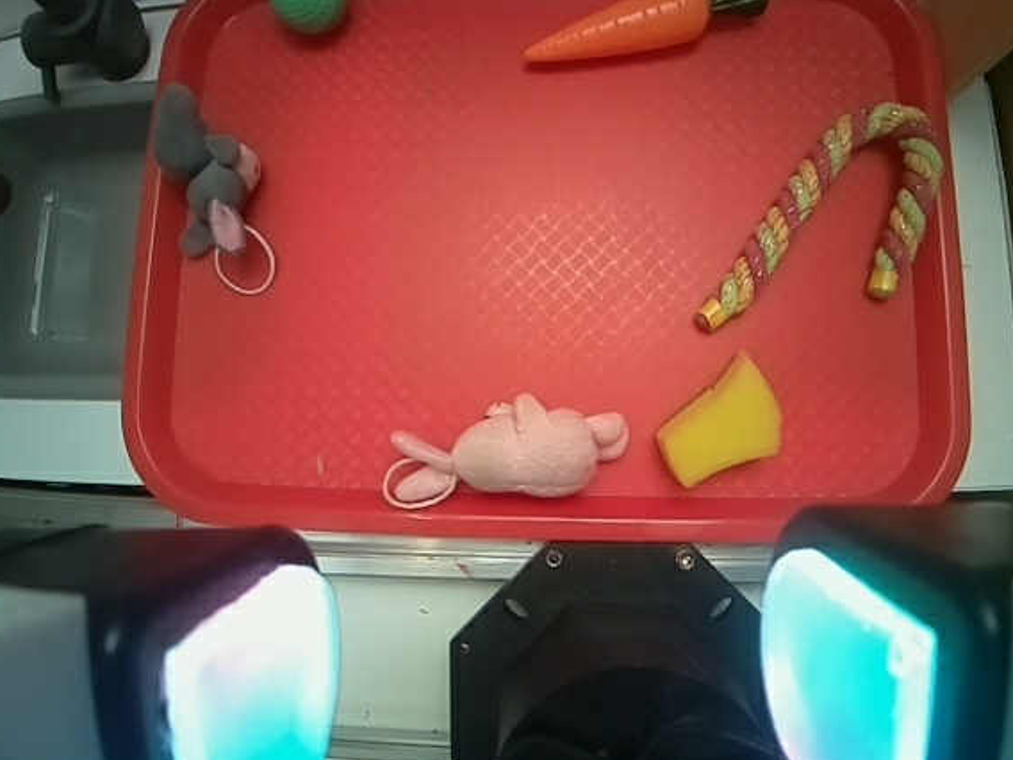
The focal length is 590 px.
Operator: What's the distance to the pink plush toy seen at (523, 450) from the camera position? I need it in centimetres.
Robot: 27.5
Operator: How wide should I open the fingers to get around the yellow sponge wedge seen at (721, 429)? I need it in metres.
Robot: 0.040
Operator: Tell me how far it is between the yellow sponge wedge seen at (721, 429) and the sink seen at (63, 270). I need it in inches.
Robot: 15.4
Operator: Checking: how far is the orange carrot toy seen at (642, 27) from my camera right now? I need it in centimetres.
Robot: 30.7
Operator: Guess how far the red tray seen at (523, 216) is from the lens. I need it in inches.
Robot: 12.5
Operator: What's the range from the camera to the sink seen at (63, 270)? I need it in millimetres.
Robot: 337
